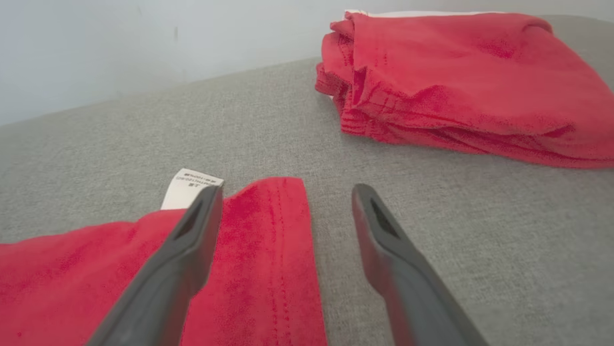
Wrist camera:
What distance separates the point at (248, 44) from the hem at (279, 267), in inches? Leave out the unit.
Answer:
14.3
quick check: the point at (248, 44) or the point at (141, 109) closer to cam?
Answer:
point at (141, 109)
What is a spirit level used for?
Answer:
A spirit level is used to check whether a surface is level or upright.
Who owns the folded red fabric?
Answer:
I can't tell from the photo who owns it.
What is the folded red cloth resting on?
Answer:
A grey surface.
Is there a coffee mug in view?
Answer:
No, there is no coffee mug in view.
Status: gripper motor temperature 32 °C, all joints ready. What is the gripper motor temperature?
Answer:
The gripper motor temperature is 32 °C.
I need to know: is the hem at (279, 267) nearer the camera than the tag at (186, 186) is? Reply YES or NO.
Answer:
YES
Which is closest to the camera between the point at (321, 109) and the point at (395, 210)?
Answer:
point at (395, 210)
